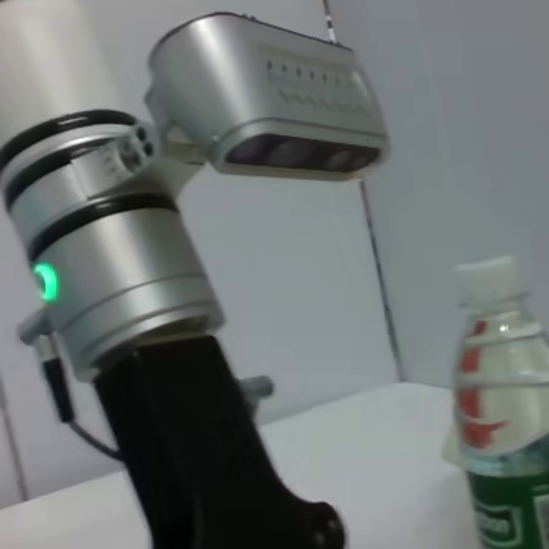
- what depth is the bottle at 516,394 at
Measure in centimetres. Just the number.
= 42.0
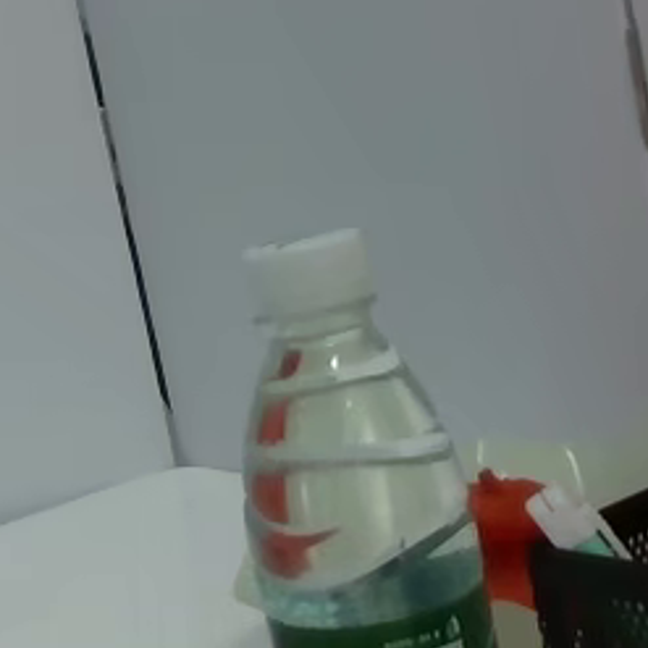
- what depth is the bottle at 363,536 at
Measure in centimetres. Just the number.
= 40.1
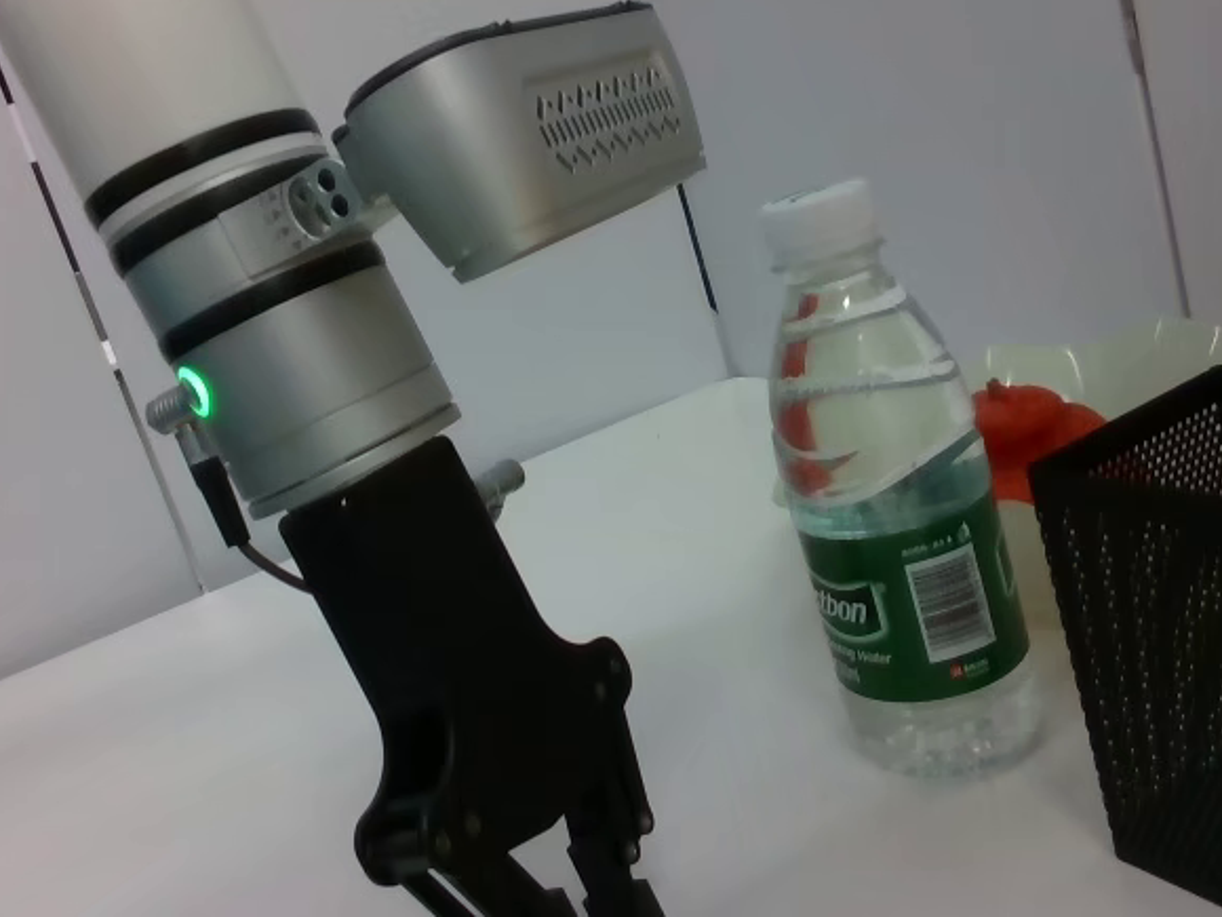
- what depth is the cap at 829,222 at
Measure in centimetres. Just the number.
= 35.5
